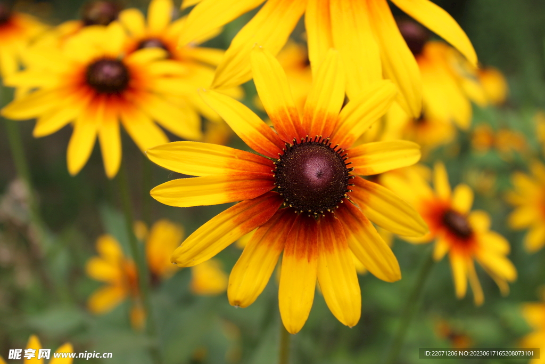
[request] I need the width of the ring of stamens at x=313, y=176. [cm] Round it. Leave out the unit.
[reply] 2
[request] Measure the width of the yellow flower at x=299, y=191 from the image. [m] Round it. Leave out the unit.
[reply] 0.07
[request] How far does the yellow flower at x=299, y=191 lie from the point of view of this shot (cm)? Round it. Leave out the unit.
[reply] 15
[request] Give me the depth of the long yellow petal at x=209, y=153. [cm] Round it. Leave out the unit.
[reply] 15
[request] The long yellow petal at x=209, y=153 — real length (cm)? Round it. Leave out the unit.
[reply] 3
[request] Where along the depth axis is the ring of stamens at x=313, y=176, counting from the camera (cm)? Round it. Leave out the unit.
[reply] 15
